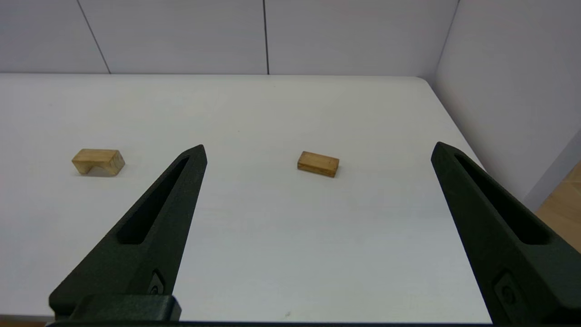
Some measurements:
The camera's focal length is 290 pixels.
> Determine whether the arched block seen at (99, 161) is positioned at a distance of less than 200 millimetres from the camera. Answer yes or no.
No
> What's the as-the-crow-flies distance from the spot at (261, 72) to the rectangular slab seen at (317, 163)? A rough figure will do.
362 millimetres
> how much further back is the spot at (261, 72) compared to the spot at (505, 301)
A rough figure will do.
618 millimetres
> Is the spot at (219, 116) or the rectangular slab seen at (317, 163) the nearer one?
The rectangular slab seen at (317, 163)
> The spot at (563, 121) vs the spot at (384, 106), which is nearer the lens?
The spot at (563, 121)
